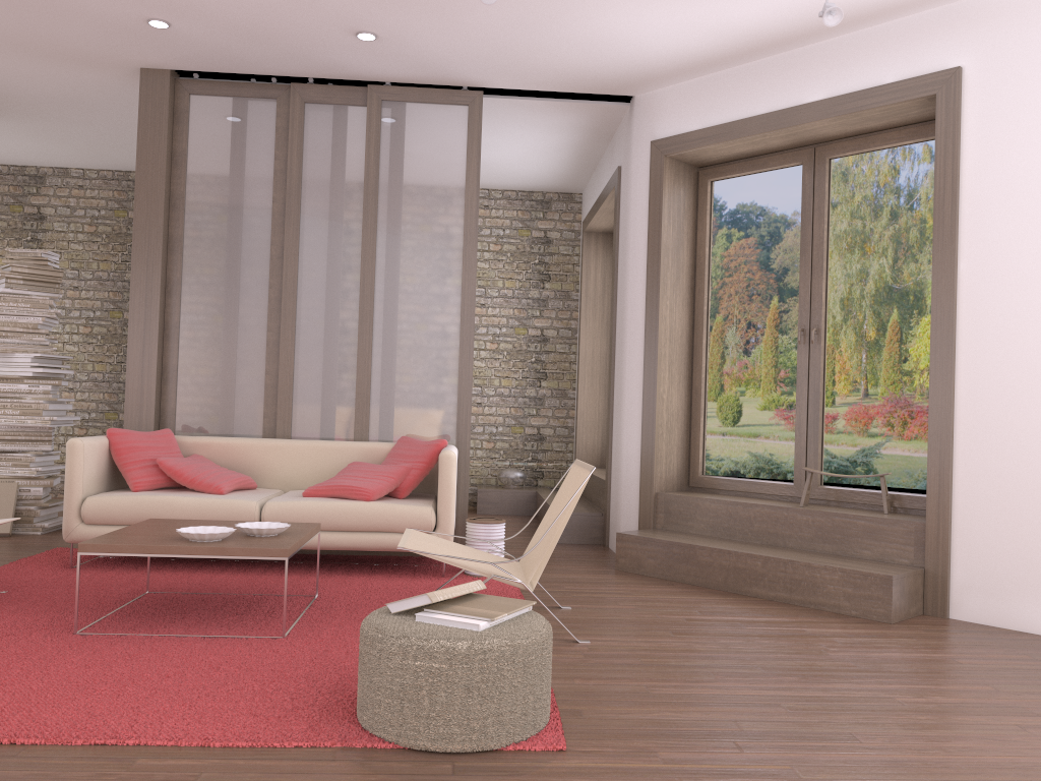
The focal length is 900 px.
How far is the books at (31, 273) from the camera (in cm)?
675.3
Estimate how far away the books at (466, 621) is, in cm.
287.3
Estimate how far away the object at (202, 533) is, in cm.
390.2
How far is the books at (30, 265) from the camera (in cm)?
675.8
